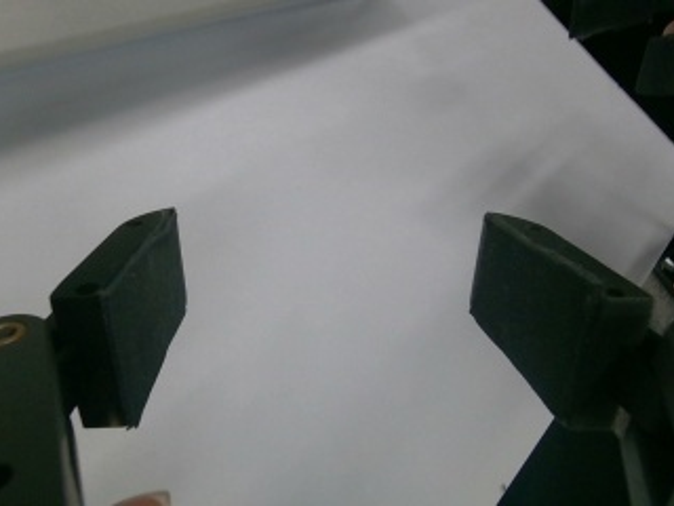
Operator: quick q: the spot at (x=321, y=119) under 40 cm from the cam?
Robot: Yes
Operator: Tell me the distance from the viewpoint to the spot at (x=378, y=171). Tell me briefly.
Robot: I'd say 28.6 cm.
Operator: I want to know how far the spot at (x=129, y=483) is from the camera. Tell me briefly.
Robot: The camera is 16.4 cm from the spot at (x=129, y=483).
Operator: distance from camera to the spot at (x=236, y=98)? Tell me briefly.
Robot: 26.0 cm from the camera.
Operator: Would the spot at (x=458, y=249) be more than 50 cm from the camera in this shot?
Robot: No
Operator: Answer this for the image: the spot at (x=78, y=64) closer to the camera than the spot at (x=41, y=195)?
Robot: No
